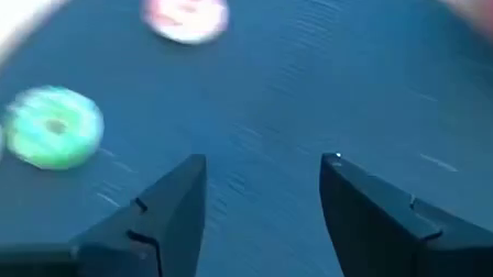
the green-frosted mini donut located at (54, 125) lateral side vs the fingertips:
Left.
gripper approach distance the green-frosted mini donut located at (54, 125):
0.11 metres.
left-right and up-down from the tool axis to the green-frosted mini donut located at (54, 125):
Left: 0.12 metres / down: 0.03 metres.
